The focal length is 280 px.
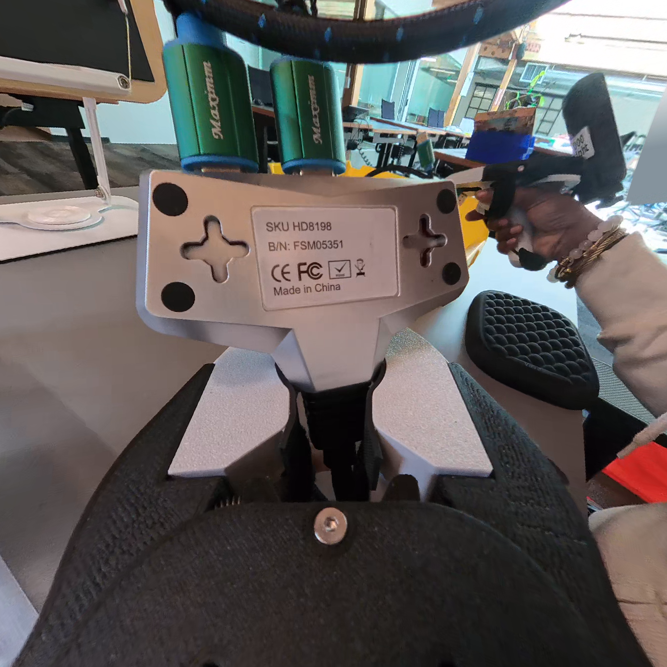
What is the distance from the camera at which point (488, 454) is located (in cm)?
6.5

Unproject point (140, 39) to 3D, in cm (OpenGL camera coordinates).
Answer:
(-23.5, 35.8, -34.0)

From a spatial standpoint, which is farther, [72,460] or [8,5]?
[8,5]

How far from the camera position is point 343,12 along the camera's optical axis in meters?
4.523

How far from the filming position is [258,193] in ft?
0.232

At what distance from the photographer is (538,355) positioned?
11.15 inches

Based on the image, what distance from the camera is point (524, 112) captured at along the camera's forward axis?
1.318 metres

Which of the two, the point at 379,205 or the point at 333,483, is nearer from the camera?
the point at 379,205

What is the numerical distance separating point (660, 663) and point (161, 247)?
26.9cm

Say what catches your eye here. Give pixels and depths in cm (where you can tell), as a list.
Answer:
- silver HDMI switch [223,310]: 6.9 cm
- black braided cable [361,39]

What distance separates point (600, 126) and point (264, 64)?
6214mm

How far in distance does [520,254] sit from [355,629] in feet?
1.301

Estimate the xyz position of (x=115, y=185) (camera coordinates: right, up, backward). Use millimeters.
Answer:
(-1959, 1333, -2518)

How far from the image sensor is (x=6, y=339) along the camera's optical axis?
8.63 inches

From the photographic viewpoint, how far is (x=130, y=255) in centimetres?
34.2

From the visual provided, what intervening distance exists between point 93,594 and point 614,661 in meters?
0.078

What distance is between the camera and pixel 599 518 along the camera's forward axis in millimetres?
210

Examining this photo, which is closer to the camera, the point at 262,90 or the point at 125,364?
the point at 125,364
